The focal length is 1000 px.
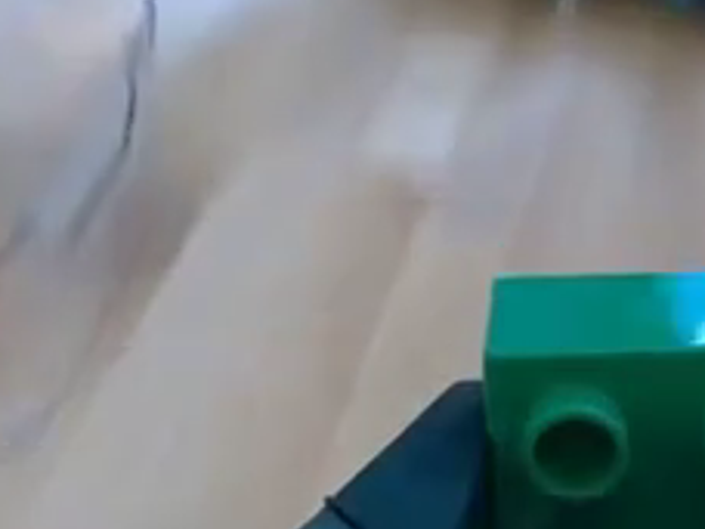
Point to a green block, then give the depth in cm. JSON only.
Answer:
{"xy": [653, 515], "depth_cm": 9.0}

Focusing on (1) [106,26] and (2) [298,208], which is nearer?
(2) [298,208]

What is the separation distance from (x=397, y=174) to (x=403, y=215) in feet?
0.08

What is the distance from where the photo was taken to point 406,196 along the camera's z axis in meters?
0.48

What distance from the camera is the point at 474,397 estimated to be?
0.329 ft

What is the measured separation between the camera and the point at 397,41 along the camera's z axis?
538 mm

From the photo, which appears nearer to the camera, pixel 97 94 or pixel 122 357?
pixel 122 357

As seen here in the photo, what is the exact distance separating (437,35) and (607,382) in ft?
1.56

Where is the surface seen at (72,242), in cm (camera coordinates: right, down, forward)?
(-11.6, -0.9, 46.1)

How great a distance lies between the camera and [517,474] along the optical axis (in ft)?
0.30

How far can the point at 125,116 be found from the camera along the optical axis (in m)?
0.50

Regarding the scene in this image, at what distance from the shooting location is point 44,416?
1.363 feet

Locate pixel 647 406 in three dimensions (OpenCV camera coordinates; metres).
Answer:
(0.026, 0.013, 0.087)

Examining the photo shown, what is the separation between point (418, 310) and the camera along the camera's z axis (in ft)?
1.44

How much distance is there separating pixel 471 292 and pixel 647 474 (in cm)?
35.8

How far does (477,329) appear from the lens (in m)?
0.43

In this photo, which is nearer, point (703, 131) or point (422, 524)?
point (422, 524)

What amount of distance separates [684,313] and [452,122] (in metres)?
0.42
